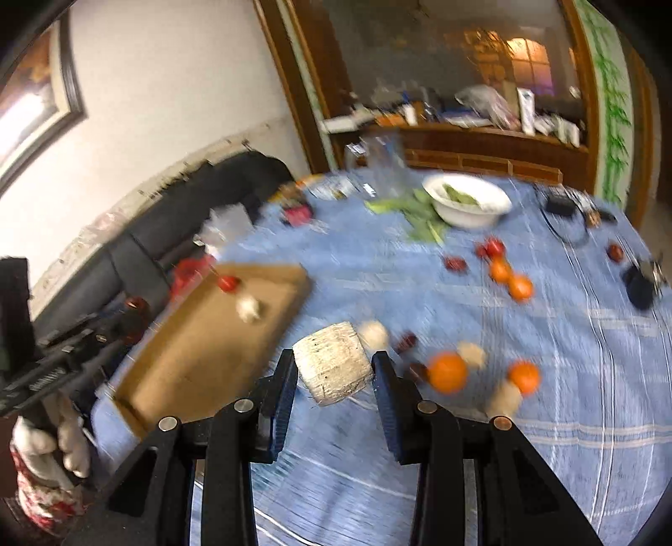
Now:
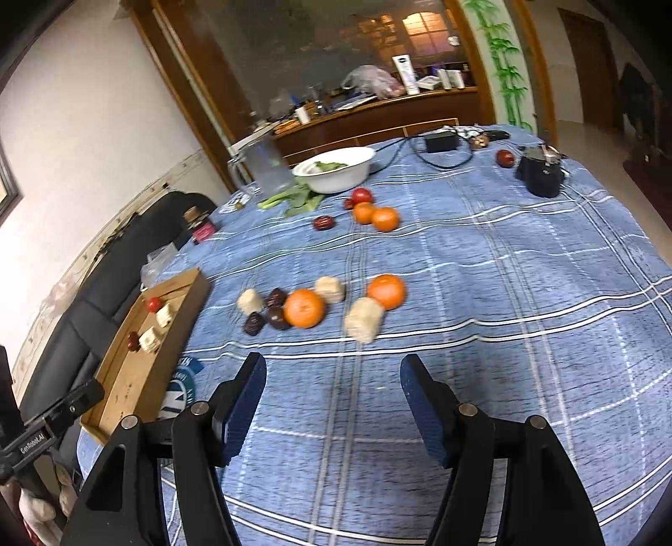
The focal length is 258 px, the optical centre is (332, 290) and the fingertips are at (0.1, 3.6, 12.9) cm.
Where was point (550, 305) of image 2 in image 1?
[623, 424]
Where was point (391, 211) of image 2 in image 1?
[528, 282]
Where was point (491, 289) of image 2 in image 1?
[592, 398]
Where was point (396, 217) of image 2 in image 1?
[531, 291]
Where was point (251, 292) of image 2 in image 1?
[376, 324]
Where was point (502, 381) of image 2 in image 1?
[580, 478]
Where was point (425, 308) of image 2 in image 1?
[546, 401]
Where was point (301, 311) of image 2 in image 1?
[448, 376]
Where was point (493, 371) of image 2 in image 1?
[577, 469]
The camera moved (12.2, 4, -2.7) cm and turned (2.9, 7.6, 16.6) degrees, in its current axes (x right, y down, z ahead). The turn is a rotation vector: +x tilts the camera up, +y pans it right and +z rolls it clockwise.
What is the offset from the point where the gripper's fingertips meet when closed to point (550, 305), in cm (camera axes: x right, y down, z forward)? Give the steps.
In image 1: (623, 424)
Lens distortion: too large to triangulate
Depth ≈ 15.5 cm
Right of the camera ≈ 18.0 cm
Down from the camera ≈ 1.2 cm
Offset = (right, down, depth) - fingertips = (18.0, 1.2, 15.5) - (0.1, 3.6, 12.9) = (17.9, -2.4, 2.6) cm
Would closing now pinch that exact spot? no
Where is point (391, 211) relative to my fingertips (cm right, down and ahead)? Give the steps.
In image 1: (528, 282)
Lens distortion: too large to triangulate
Depth ≈ 30.2 cm
Right of the camera ≈ 7.3 cm
Down from the camera ≈ -9.7 cm
Offset = (right, down, depth) - fingertips = (7.3, -9.7, 30.2) - (0.1, 3.6, 12.9) = (7.2, -13.3, 17.3) cm
Would closing now pinch that exact spot? no
